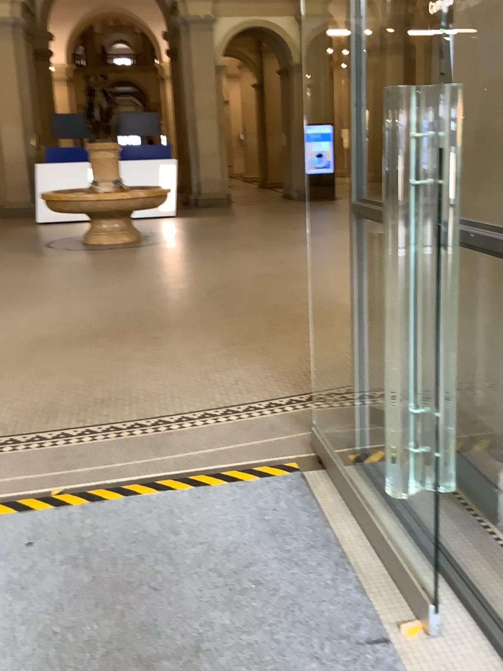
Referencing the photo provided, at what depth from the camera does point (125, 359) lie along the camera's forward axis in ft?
15.7

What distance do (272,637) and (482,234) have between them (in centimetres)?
129

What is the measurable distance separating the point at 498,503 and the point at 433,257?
3.74 ft

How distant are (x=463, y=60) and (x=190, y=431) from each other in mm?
2136

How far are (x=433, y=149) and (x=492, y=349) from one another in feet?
3.70

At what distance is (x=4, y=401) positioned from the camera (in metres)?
4.11

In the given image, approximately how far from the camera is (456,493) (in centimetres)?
275

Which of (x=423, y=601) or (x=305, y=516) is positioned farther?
(x=305, y=516)

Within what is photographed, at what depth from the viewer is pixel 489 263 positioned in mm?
2604

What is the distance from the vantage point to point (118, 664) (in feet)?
6.62

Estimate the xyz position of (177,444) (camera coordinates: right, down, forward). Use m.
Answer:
(-0.36, 0.53, 3.45)

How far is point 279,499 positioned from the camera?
9.34 feet

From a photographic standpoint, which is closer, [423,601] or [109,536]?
[423,601]

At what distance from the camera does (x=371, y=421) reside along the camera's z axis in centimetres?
343

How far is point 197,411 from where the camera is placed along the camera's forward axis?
12.6 ft

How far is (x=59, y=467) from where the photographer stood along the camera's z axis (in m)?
3.26

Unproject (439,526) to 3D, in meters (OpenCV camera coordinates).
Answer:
(0.69, 0.70, 2.59)

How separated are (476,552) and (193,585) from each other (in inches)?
38.2

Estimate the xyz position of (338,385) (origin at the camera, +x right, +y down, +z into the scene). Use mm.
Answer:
(500, 287, 4036)

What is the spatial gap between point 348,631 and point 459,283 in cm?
132
